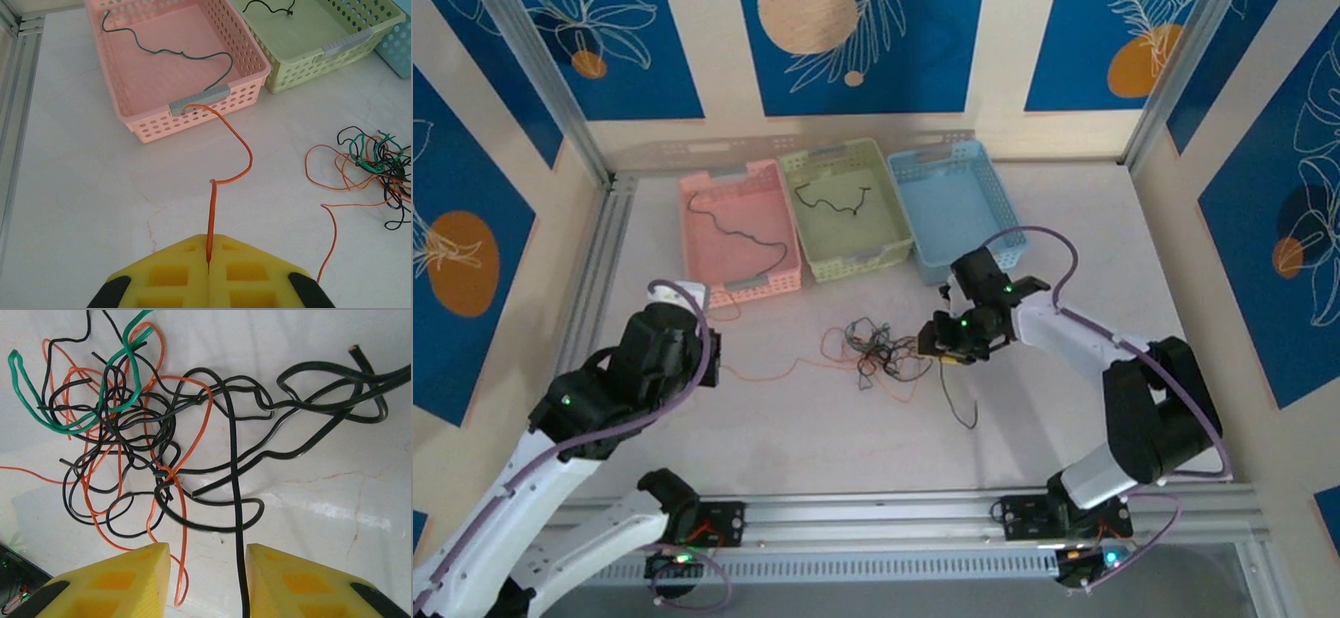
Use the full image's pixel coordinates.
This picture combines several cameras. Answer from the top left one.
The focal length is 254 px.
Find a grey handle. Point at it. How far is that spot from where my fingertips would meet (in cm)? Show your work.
Where the fingertips would meet: pixel (210, 247), depth ≈ 9.4 cm
Grey handle: pixel (200, 101), depth ≈ 31.5 cm
Ahead = object depth - fingertip depth = 31.5 - 9.4 = 22.1 cm
Right of the fingertips ≈ -0.9 cm
Down from the fingertips ≈ -10.0 cm
Distance = √(ahead² + right² + down²) = √(22.1² + (-0.9)² + (-10.0)²) = 24.3 cm
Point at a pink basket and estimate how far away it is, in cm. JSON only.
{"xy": [160, 125], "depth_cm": 35.2}
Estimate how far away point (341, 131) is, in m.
0.38
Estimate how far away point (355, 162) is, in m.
0.35
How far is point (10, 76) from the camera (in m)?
0.48
